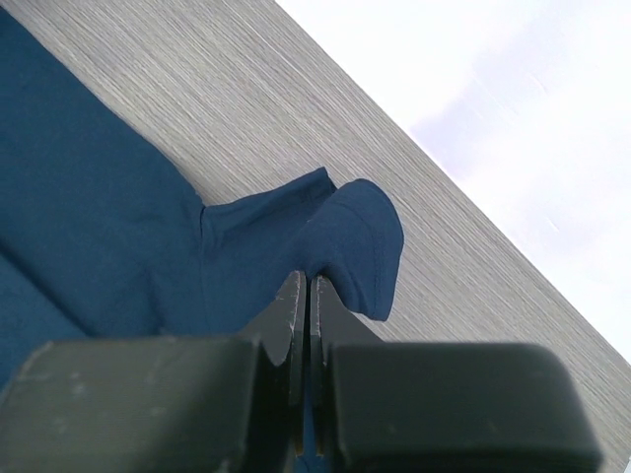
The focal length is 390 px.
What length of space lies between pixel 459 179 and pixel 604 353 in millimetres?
238

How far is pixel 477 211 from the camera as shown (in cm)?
39.6

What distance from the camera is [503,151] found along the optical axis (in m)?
0.42

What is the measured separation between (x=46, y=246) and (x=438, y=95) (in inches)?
15.38

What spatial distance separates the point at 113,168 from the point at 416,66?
0.31 metres

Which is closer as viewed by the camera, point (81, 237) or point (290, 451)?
point (290, 451)

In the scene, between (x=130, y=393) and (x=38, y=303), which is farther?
(x=38, y=303)

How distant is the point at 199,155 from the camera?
34.0 centimetres

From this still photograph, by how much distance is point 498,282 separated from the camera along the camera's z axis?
386mm

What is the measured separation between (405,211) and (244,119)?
0.18 m

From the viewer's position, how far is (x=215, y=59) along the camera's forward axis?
1.180 feet

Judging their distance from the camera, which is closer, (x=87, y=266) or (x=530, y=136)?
(x=87, y=266)

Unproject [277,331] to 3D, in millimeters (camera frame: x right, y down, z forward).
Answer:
(-9, 22, 89)

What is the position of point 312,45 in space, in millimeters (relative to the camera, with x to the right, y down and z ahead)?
(-5, -191, 386)

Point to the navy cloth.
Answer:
(350,246)

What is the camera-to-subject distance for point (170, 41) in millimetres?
353

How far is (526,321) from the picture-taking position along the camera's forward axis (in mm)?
386

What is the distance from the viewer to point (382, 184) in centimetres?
37.6
